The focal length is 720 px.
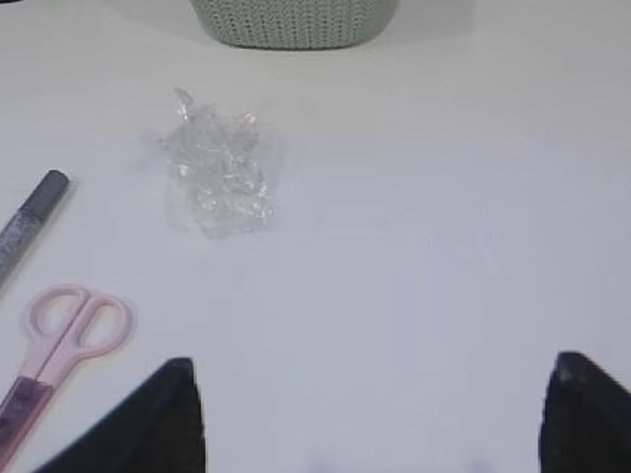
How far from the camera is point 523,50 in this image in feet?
1.655

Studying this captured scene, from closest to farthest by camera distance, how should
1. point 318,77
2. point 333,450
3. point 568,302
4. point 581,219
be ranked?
point 333,450
point 568,302
point 581,219
point 318,77

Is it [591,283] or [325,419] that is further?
[591,283]

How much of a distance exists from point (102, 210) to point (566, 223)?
10.63 inches

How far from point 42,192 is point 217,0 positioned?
0.165m

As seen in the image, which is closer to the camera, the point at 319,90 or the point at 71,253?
the point at 71,253

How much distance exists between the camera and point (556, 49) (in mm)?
503

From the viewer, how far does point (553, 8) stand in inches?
20.92

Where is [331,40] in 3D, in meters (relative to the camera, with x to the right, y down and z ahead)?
(0.011, -0.136, 0.502)

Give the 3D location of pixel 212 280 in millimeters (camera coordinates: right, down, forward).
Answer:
(-56, 24, 402)

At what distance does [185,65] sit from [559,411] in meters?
0.443

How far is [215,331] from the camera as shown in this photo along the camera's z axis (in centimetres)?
38.3

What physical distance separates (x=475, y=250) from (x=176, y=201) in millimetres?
177

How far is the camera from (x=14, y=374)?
37.4cm

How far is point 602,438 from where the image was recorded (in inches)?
3.61

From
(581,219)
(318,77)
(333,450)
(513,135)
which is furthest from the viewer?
(318,77)

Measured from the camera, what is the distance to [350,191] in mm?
435

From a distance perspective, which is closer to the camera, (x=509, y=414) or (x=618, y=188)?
(x=509, y=414)

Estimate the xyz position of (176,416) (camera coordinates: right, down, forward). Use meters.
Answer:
(-0.019, 0.025, 0.105)

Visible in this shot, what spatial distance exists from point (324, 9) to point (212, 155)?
0.122 meters

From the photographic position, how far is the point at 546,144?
45.1cm

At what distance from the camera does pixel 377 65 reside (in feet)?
1.644

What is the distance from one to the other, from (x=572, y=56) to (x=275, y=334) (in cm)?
29.4
